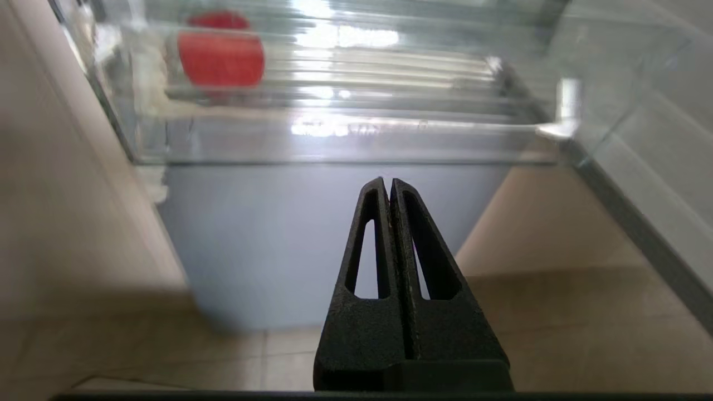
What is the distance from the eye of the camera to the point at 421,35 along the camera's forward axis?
49.2 cm

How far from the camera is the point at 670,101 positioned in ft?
0.997

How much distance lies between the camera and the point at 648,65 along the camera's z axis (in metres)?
0.315

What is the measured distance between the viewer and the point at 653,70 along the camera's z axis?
0.311m

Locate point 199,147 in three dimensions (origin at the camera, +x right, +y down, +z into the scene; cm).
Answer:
(-15.4, -5.3, 34.8)

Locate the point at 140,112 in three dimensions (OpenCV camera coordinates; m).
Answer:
(-0.194, -0.079, 0.318)

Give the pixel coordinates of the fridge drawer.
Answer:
(345, 136)

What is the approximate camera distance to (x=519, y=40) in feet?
1.499

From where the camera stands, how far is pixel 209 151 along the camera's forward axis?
35.5 cm

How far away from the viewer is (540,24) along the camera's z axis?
43.4 centimetres

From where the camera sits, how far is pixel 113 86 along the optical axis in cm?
30.4
